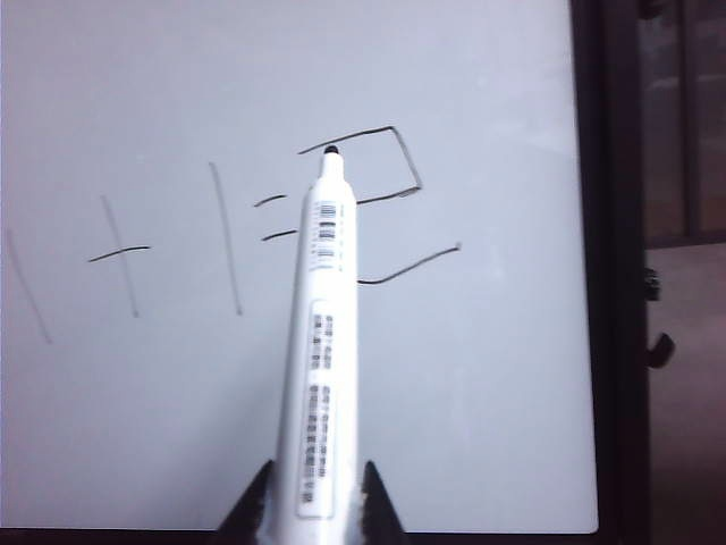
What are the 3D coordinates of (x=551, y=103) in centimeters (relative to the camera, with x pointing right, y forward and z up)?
(12.3, 34.9, 11.2)

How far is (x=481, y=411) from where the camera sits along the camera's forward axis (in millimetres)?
431

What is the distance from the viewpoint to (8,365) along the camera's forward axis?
0.498 m

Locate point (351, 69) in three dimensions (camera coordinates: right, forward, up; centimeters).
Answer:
(-1.3, 36.2, 14.1)

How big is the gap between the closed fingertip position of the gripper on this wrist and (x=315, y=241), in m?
0.052

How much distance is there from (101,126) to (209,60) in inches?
4.13

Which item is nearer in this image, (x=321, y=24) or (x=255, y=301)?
(x=321, y=24)

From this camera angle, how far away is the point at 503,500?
0.455 meters

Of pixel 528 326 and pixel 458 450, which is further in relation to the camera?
pixel 458 450

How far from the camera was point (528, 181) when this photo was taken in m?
0.367

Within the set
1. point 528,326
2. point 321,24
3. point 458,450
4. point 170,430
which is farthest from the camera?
point 170,430

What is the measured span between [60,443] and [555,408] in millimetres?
475

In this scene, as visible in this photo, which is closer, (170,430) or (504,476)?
(504,476)

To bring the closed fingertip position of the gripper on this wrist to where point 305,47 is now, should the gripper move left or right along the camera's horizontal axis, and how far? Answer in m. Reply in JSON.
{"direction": "left", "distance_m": 0.036}

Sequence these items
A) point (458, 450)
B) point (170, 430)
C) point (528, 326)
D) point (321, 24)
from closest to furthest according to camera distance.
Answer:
1. point (321, 24)
2. point (528, 326)
3. point (458, 450)
4. point (170, 430)

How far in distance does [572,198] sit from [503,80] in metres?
0.095

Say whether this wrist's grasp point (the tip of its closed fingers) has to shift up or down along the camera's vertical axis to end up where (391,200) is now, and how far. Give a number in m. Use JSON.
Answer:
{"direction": "up", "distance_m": 0.090}

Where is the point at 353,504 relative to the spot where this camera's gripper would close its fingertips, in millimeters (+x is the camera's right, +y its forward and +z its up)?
(6, -12, 0)

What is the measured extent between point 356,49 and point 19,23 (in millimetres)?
264

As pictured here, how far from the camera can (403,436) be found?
17.73 inches

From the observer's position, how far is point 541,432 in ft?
1.407

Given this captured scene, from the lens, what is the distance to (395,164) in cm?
37.6

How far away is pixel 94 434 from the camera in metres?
0.509

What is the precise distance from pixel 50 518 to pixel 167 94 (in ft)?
1.559

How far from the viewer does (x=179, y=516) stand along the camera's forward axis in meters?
0.524

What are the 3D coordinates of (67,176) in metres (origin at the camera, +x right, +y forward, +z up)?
(-0.246, 0.423, 0.077)

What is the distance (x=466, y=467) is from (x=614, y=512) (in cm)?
12.6
